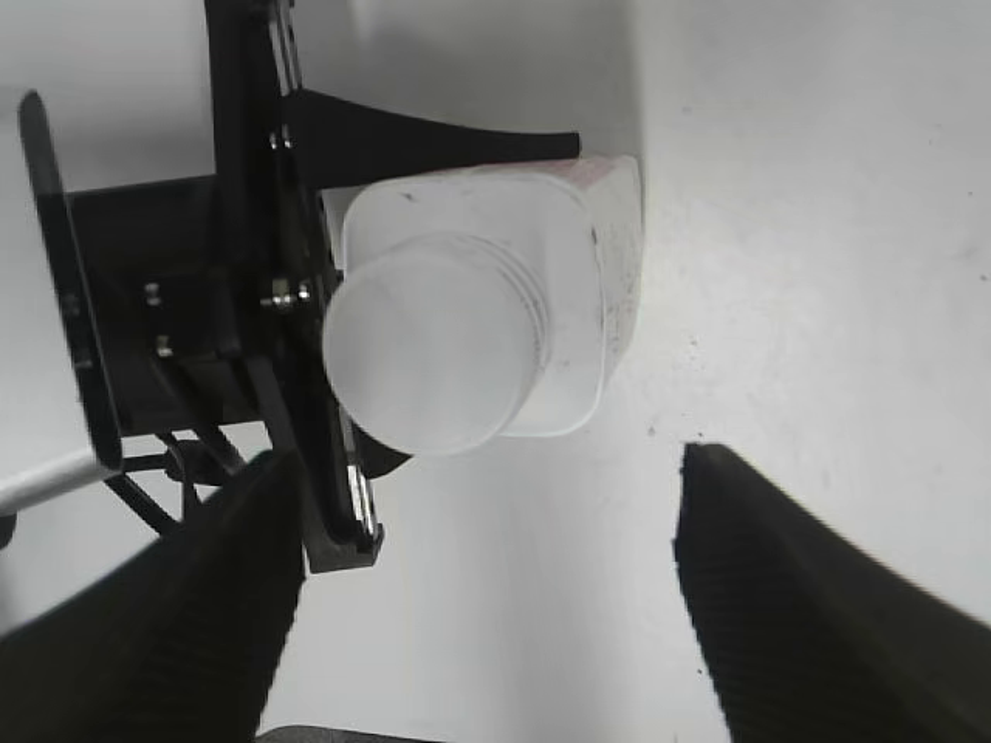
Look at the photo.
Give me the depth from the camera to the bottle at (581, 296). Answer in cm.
around 16.1 cm
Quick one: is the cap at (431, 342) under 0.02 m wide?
no
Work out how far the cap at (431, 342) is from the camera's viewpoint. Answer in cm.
around 14.3 cm
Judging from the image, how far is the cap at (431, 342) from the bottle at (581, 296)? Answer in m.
around 0.037 m
